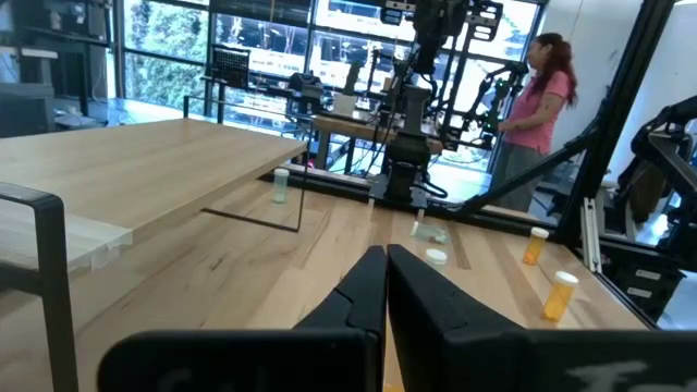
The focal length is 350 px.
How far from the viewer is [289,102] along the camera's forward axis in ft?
13.00

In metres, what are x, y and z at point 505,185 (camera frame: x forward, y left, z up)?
(0.733, -0.321, 0.029)

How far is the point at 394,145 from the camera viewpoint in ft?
2.38

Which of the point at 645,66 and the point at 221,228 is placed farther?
the point at 645,66

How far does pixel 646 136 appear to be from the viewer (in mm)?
892

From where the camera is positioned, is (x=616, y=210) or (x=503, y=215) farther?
(x=616, y=210)

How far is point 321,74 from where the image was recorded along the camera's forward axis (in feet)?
12.99

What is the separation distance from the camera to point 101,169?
0.27 m

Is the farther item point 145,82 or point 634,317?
point 145,82

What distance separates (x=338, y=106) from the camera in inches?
90.29

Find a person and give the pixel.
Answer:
(534, 98)

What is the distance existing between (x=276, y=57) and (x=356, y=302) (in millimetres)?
4300

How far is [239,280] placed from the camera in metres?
0.42

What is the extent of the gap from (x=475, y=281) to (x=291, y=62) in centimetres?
391.3

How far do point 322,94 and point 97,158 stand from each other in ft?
11.96

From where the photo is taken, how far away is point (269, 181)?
0.79 meters

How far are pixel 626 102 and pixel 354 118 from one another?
173.7 cm

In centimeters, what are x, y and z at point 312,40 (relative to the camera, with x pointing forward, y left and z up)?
(387.9, 44.1, 174.9)
